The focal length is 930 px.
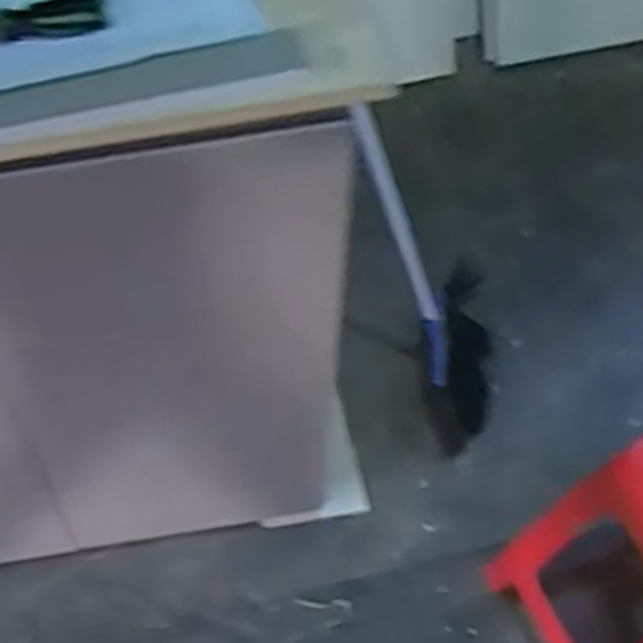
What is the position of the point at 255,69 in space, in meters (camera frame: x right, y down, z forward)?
(-0.060, -0.224, 0.841)

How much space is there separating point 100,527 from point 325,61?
837 mm

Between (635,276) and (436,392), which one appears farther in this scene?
(635,276)

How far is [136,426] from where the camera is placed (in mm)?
1109

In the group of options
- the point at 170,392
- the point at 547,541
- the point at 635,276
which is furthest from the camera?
the point at 635,276

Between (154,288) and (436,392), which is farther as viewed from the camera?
(436,392)

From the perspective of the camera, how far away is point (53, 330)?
0.950 m

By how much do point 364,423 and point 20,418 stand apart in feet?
2.344

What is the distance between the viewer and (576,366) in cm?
178.5

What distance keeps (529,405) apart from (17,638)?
98.3cm

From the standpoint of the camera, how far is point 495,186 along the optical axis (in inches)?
79.30

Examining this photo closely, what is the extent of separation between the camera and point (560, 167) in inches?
79.71

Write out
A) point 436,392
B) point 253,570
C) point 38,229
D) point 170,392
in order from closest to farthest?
point 38,229
point 170,392
point 253,570
point 436,392

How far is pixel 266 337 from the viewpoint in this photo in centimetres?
101.3

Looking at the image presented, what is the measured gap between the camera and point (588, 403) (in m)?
1.747

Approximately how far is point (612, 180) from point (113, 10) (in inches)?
54.83

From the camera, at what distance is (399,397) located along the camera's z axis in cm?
163.4

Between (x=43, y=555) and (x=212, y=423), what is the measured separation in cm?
48.2

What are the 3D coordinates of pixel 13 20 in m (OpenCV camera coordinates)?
(-0.286, -0.281, 0.853)

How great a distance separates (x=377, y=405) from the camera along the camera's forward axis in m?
1.632

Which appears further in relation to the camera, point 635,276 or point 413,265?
point 635,276

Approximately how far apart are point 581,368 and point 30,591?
106.2 centimetres

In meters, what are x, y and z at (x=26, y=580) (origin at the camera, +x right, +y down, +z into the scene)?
(-0.475, 0.418, 1.442)
